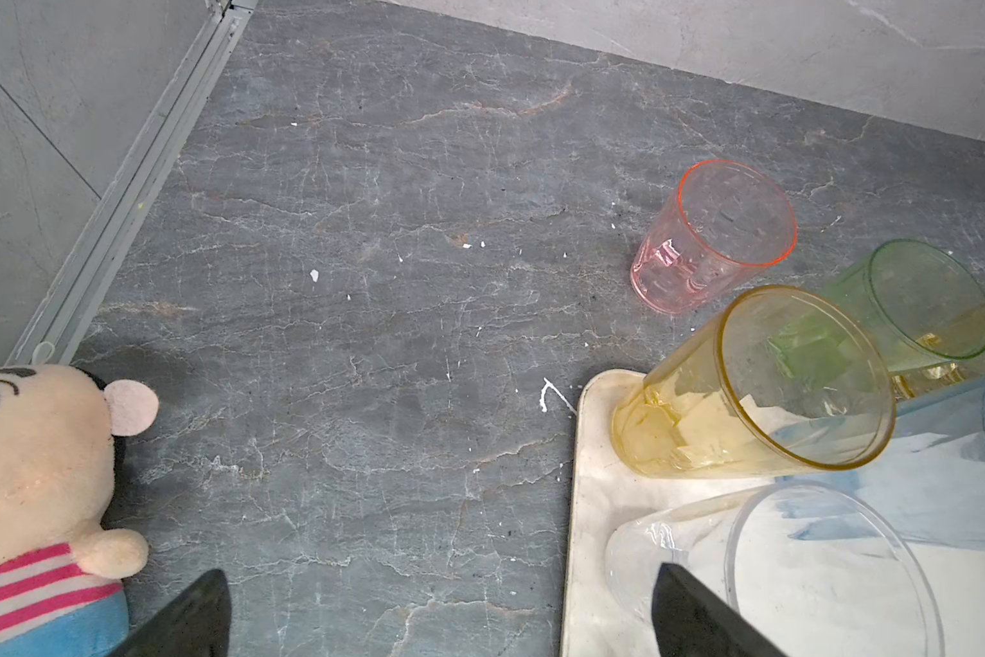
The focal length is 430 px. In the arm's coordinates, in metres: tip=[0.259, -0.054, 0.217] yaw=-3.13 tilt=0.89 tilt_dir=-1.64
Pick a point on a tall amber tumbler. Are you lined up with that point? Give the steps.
Tall amber tumbler: pixel (768, 398)
Spot straight below the gripper: (415, 573)
Gap right in the image ≈ 0.196 m
Gap up in the image ≈ 0.085 m
Image right, in the arm's axes = (cos(yaw), sin(yaw)) = (cos(-3.13), sin(-3.13)) = (-1.000, -0.012)
Image up, in the arm's axes = (-sin(yaw), cos(yaw)) = (0.012, -1.000)
Move = gap right * image right + gap up * image up = 0.196 * (-1.000, -0.012) + 0.085 * (0.012, -1.000) = (-0.195, -0.087) m
Target = tip + move = (0.259, -0.054) + (-0.195, -0.087) = (0.064, -0.141) m
Length of the move = sqrt((-0.195)^2 + (-0.087)^2) = 0.214 m
Lined up (within 0.02 m)? 0.214 >= 0.02, so no
